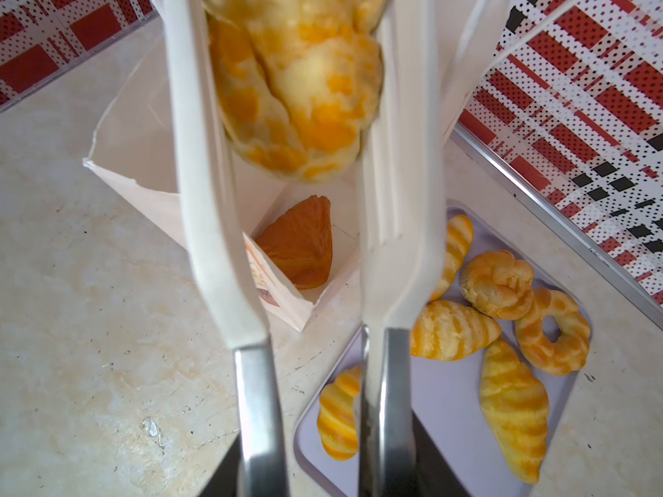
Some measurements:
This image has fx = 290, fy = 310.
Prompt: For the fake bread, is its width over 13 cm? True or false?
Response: false

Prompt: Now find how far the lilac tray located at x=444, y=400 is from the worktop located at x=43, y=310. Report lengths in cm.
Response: 48.7 cm

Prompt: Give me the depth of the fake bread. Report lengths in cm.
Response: 32.7 cm

